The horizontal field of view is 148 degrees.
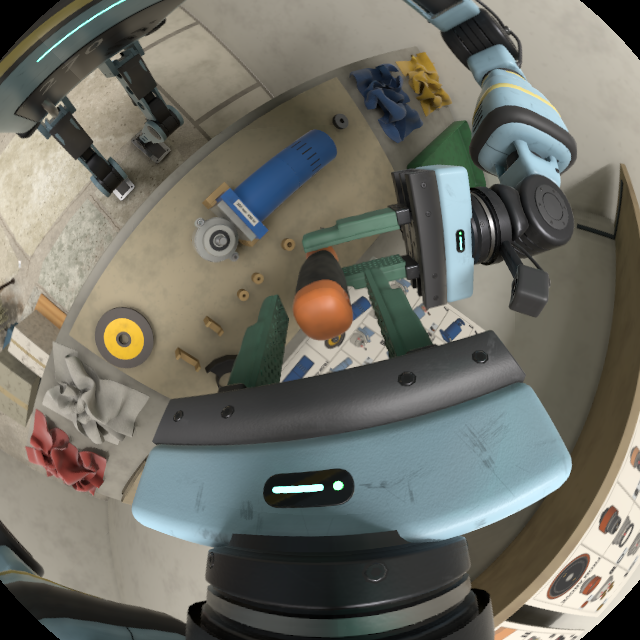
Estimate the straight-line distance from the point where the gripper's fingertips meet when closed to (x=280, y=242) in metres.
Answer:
0.284

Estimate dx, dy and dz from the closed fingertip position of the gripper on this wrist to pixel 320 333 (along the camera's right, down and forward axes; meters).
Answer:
(-0.003, 0.022, -0.021)

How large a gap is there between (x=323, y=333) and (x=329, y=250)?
8.4cm

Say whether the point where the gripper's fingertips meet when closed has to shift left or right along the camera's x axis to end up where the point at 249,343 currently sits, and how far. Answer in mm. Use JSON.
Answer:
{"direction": "left", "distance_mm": 36}

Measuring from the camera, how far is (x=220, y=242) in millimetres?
252

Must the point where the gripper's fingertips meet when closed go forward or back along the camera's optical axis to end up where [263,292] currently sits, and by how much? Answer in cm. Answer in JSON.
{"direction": "forward", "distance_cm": 26.5}

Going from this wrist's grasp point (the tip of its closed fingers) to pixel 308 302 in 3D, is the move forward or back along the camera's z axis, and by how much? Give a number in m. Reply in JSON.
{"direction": "back", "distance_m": 0.028}

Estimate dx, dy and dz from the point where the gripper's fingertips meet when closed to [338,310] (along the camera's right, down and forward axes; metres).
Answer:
(0.006, 0.010, -0.028)

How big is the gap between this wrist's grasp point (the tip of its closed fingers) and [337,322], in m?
0.031

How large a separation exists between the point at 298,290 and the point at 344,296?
2.6cm

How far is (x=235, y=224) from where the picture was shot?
0.926 ft

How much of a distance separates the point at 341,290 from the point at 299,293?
22mm

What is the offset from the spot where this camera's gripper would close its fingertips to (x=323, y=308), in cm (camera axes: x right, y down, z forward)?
(-0.1, 0.9, -2.9)

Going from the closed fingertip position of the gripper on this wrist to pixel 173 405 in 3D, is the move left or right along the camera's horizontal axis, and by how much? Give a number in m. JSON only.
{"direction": "left", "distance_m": 0.054}

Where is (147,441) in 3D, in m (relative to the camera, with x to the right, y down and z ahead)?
(-0.351, 0.247, 0.377)

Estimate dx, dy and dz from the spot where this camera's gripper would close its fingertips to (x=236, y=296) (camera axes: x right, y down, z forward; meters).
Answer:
(-0.140, -0.024, 0.240)

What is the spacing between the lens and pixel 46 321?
0.658m

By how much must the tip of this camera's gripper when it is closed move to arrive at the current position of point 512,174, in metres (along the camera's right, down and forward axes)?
(0.188, -0.130, 0.012)

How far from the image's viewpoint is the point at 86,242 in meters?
0.727

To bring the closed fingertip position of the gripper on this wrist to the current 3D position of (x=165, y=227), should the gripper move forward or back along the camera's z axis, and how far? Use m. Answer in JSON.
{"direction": "forward", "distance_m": 0.139}
